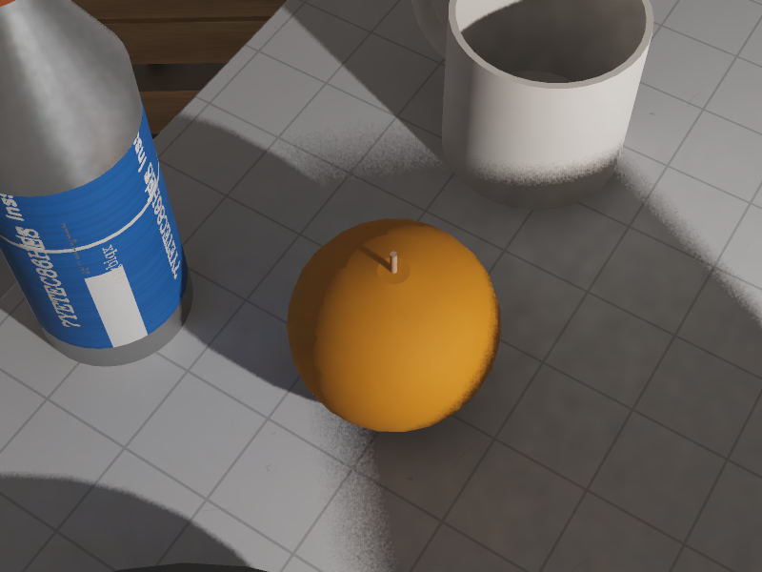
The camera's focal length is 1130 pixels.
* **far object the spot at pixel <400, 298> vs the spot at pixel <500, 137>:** spot at pixel <500, 137>
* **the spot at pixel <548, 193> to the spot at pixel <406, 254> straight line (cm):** 12
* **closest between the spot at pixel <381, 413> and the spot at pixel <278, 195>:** spot at pixel <381, 413>
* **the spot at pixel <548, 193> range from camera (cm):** 49
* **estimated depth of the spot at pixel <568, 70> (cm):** 54
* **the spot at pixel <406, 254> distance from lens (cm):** 40
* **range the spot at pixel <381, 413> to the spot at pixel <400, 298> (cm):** 4
